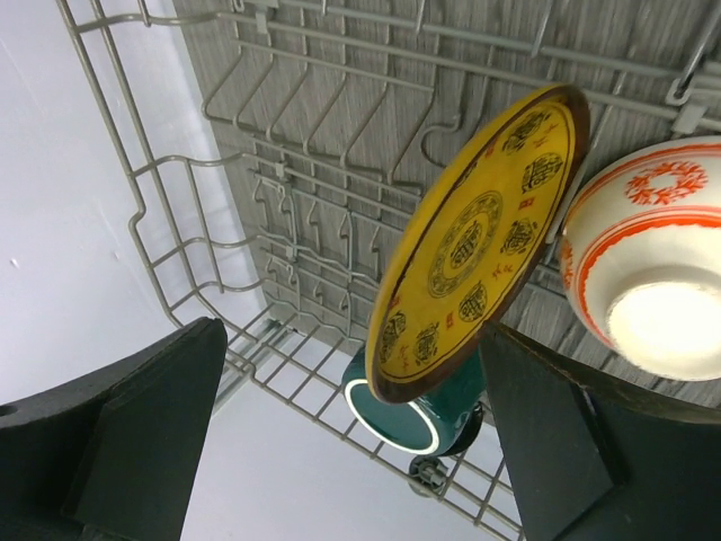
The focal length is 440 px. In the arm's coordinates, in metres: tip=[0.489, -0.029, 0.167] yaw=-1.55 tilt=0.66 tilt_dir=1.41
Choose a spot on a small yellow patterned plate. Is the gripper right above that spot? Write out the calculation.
Small yellow patterned plate: at (471, 242)
Spot straight below the gripper: (413, 263)
Offset right in the picture ≈ 0.006 m
Offset up in the picture ≈ -0.014 m, after correcting for the viewing angle (in raw pixels, the point is above the landing spot)
Picture right, in the arm's axes = (cos(yaw), sin(yaw)) = (cos(-1.55), sin(-1.55)) = (0.021, -1.000)
Picture up, in the arm's axes = (-sin(yaw), cos(yaw)) = (1.000, 0.021)
Move = offset right × picture right + offset up × picture up = 0.006 × (0.021, -1.000) + (-0.014) × (1.000, 0.021) = (-0.014, -0.006) m
Target = tip + move = (0.489, -0.029) + (-0.014, -0.006) = (0.475, -0.035) m
Length of the move = √((-0.014)² + (-0.006)²) = 0.015 m
Lined up (within 0.02 m)? 0.015 < 0.02, so yes
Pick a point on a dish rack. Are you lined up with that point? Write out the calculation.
Dish rack: at (339, 106)
Spot straight below the gripper: (413, 263)
Offset right in the picture ≈ -0.116 m
Offset up in the picture ≈ -0.001 m
Picture right, in the arm's axes = (cos(yaw), sin(yaw)) = (cos(-1.55), sin(-1.55)) = (0.021, -1.000)
Picture up, in the arm's axes = (-sin(yaw), cos(yaw)) = (1.000, 0.021)
Move = offset right × picture right + offset up × picture up = -0.116 × (0.021, -1.000) + (-0.001) × (1.000, 0.021) = (-0.003, 0.116) m
Target = tip + move = (0.489, -0.029) + (-0.003, 0.116) = (0.486, 0.087) m
Length of the move = √((-0.003)² + 0.116²) = 0.116 m
Lined up (within 0.02 m)? 0.116 ≥ 0.02, so no
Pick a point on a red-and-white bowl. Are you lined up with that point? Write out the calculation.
Red-and-white bowl: at (639, 250)
Spot straight below the gripper: (413, 263)
Offset right in the picture ≈ 0.069 m
Offset up in the picture ≈ 0.005 m
Picture right, in the arm's axes = (cos(yaw), sin(yaw)) = (cos(-1.55), sin(-1.55)) = (0.021, -1.000)
Picture up, in the arm's axes = (-sin(yaw), cos(yaw)) = (1.000, 0.021)
Move = offset right × picture right + offset up × picture up = 0.069 × (0.021, -1.000) + 0.005 × (1.000, 0.021) = (0.006, -0.069) m
Target = tip + move = (0.489, -0.029) + (0.006, -0.069) = (0.495, -0.098) m
Length of the move = √(0.006² + (-0.069)²) = 0.069 m
Lined up (within 0.02 m)? 0.069 ≥ 0.02, so no
